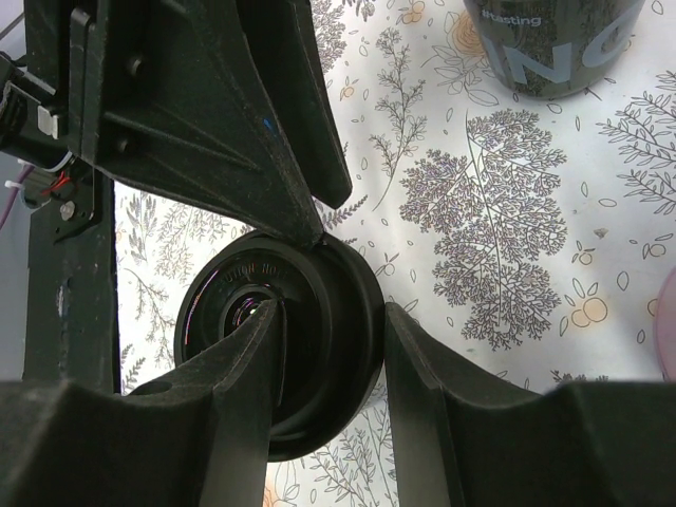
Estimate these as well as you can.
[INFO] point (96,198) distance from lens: 39 centimetres
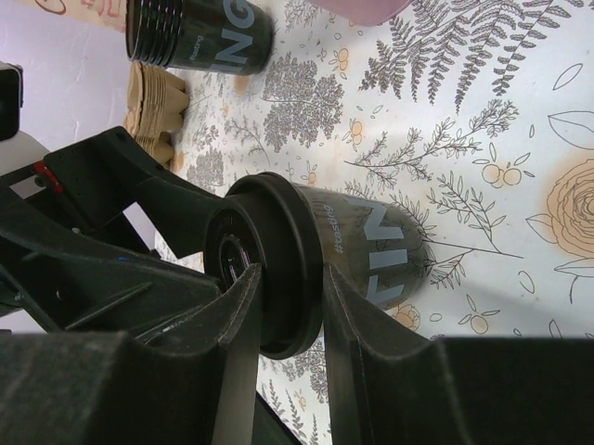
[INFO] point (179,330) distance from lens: 8 centimetres
